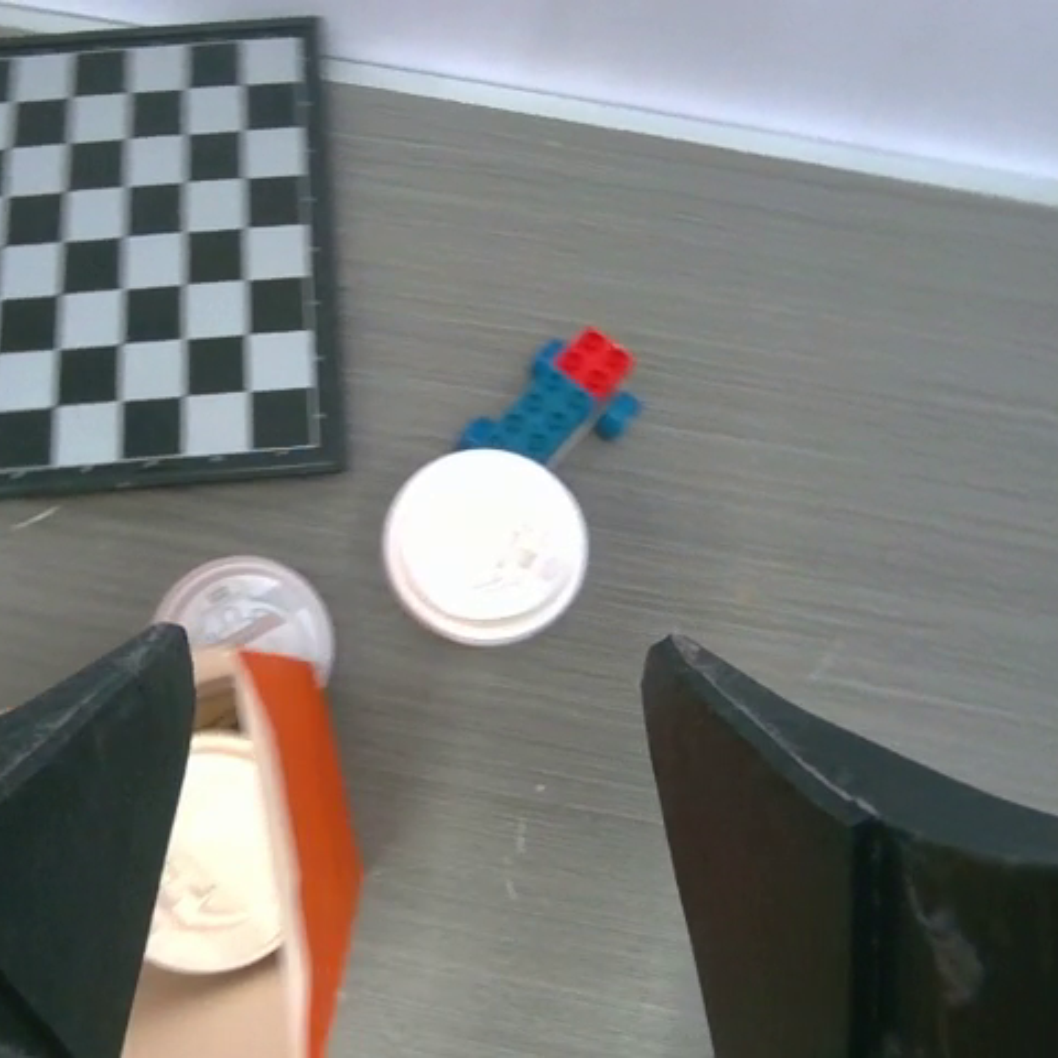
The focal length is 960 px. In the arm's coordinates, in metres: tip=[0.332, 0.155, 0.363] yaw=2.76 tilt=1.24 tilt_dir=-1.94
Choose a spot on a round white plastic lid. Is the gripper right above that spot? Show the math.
Round white plastic lid: at (243, 605)
Spot straight below the gripper: (443, 824)
Error right in the picture ~ -0.104 m
Error up in the picture ~ 0.110 m
Picture right, in the arm's axes = (cos(yaw), sin(yaw)) = (cos(2.76), sin(2.76)) = (-0.928, 0.372)
Picture up, in the arm's axes = (-sin(yaw), cos(yaw)) = (-0.372, -0.928)
Move = error right * picture right + error up * picture up = -0.104 * (-0.928, 0.372) + 0.110 * (-0.372, -0.928) = (0.056, -0.141) m
Target = tip + move = (0.332, 0.155) + (0.056, -0.141) = (0.388, 0.014) m
Distance to move = sqrt(0.056**2 + (-0.141)**2) = 0.152 m
Lined up (within 0.02 m)? 0.152 >= 0.02, so no
